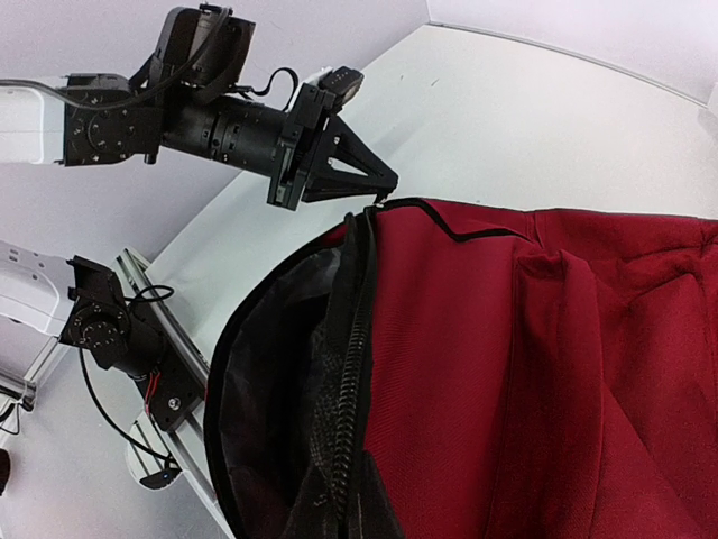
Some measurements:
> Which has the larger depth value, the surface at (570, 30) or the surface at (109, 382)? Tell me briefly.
Probably the surface at (570, 30).
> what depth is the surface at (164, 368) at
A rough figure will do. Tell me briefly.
Estimated at 397 millimeters.
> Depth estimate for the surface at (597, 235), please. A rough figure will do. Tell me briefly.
293 millimeters or so.
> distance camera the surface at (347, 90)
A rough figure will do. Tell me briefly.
It's 319 millimeters away.
